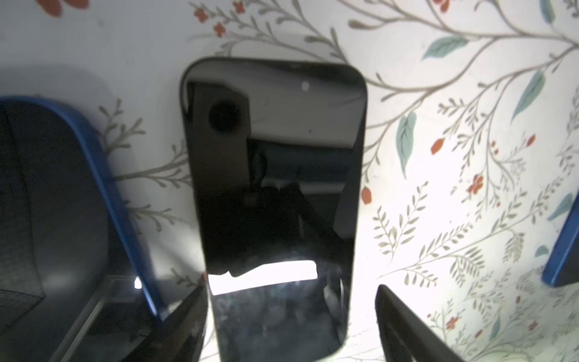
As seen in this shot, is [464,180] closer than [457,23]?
No

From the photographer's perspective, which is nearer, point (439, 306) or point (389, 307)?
point (389, 307)

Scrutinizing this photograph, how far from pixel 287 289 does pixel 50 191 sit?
0.097 meters

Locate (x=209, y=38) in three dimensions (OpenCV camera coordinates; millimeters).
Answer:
(-29, -48, 73)

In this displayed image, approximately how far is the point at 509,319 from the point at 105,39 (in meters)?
0.347

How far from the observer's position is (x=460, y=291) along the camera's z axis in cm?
16.0

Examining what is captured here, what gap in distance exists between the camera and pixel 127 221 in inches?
3.06

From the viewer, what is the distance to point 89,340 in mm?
80

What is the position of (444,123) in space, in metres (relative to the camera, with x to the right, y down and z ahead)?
(0.087, -0.030, 0.113)

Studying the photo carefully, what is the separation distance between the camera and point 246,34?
7.6 centimetres

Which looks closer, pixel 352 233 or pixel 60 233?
pixel 60 233

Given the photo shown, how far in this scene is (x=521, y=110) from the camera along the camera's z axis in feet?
0.419

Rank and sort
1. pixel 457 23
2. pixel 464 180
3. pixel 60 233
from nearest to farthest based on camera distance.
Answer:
pixel 60 233, pixel 457 23, pixel 464 180

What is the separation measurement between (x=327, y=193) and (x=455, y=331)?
7.30 inches

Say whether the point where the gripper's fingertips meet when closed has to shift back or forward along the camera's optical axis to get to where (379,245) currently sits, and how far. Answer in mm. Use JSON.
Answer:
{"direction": "forward", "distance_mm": 27}

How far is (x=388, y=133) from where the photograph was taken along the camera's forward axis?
105mm

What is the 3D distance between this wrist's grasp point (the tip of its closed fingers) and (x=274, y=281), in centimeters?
0.9

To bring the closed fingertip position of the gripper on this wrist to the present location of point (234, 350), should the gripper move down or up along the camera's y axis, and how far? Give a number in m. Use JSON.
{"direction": "down", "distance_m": 0.031}

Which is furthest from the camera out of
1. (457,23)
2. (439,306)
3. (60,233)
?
(439,306)

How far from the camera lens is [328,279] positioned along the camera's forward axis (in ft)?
0.359

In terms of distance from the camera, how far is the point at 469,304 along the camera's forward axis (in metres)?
0.168

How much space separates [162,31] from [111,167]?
4.9 centimetres

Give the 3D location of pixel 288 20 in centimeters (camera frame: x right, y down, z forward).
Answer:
(0.0, -5.8, 7.9)

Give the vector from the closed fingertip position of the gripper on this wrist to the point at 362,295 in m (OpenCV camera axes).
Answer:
(0.046, 0.018, 0.034)

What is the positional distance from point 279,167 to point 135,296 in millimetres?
77

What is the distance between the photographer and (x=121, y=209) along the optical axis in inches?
2.96

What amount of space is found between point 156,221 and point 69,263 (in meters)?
0.029
